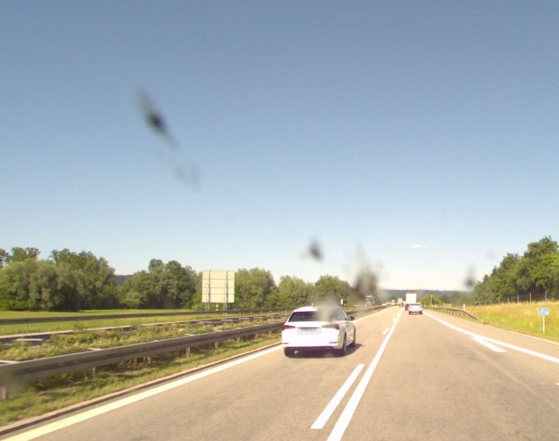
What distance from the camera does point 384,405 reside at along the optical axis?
668 centimetres

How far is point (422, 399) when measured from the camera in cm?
705

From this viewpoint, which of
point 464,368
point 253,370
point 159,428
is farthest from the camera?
point 253,370

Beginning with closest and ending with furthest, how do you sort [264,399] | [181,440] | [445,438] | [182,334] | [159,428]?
1. [445,438]
2. [181,440]
3. [159,428]
4. [264,399]
5. [182,334]

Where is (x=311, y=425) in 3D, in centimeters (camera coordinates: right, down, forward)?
(40, 250, 581)

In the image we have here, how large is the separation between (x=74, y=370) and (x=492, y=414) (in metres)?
6.75

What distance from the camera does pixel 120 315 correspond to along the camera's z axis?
121ft

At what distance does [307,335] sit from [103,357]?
4.18 meters

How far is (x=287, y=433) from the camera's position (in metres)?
5.61

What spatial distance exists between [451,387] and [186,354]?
795 centimetres

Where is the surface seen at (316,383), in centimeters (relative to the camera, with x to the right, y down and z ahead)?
(73, 310, 918)

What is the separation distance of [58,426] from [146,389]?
275cm

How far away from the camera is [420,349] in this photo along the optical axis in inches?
573

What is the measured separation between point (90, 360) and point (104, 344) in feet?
3.30

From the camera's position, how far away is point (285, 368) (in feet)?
37.5

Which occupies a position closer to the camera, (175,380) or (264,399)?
(264,399)

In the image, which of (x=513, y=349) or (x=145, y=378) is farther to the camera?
(x=513, y=349)

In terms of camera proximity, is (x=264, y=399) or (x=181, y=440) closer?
(x=181, y=440)

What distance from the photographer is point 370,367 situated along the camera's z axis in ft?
35.8

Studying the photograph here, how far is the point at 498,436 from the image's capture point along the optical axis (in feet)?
15.7

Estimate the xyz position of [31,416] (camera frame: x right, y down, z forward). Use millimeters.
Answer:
(-3258, 2658, 7174)

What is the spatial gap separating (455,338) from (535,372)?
378 inches

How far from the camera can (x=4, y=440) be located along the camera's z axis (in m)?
6.17
